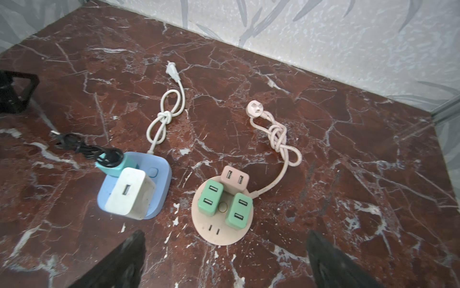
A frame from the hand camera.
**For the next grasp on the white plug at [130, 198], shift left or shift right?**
Pretty sure it's left.

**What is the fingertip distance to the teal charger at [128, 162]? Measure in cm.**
About 20.9 cm straight-line.

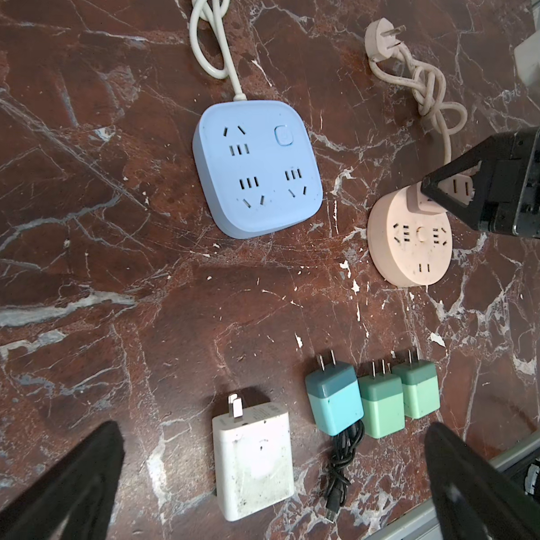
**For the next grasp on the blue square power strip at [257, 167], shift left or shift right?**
Pretty sure it's left.

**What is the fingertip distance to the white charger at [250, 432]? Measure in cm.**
About 13.5 cm straight-line.

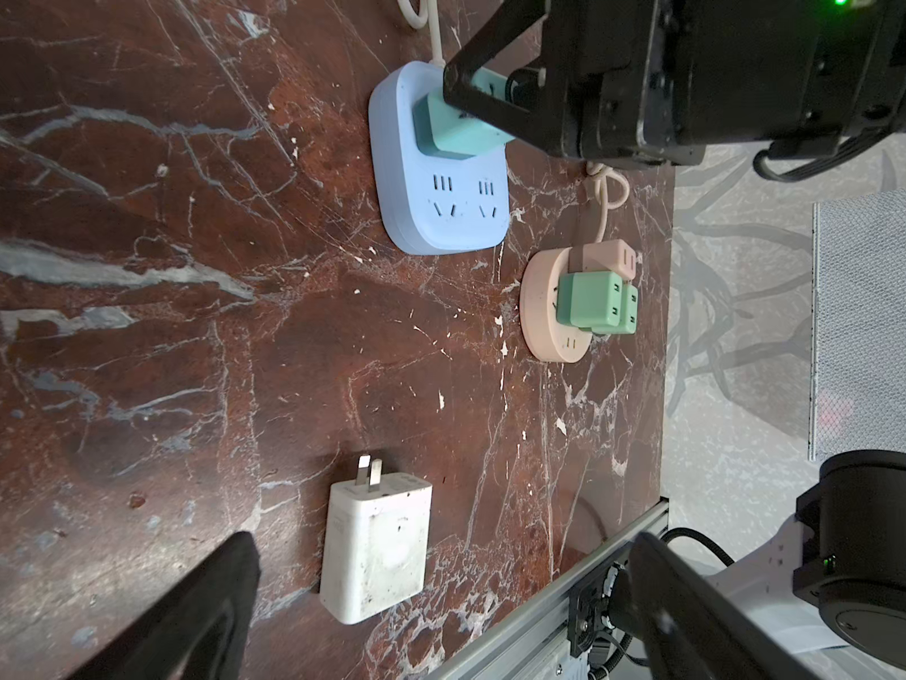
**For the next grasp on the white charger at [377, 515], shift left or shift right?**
Pretty sure it's left.

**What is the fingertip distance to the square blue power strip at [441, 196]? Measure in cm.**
About 18.4 cm straight-line.

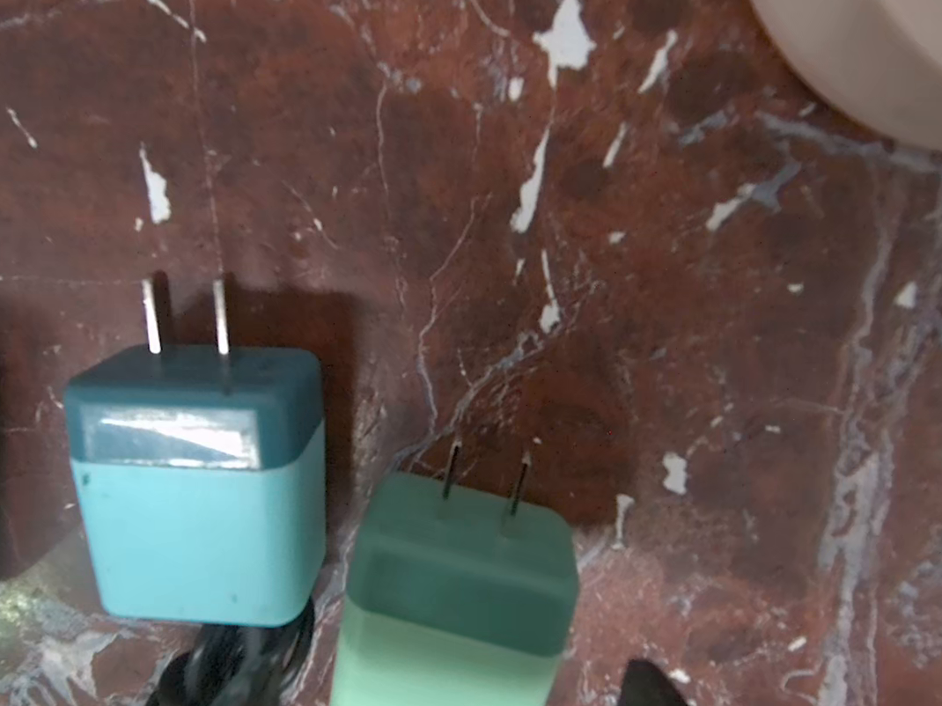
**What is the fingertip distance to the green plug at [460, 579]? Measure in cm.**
About 1.7 cm straight-line.

